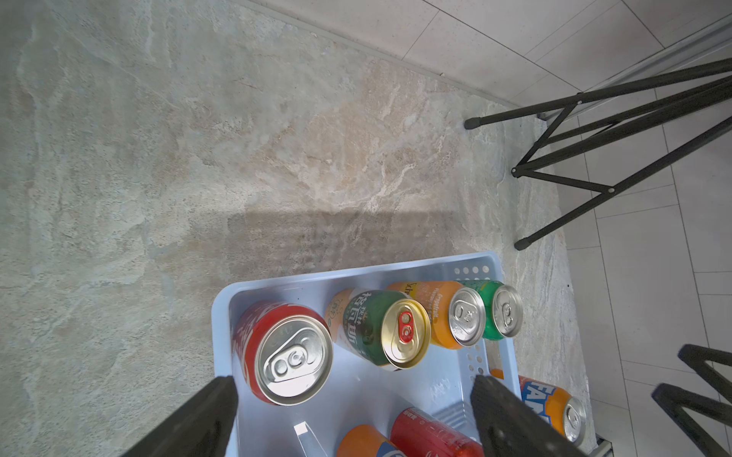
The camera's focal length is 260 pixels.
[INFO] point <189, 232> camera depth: 9.7 in.
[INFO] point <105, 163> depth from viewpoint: 8.8 in.
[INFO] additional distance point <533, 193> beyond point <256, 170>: 10.5 in.
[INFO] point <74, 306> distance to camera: 8.0 in.
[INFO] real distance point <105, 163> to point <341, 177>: 9.0 in.
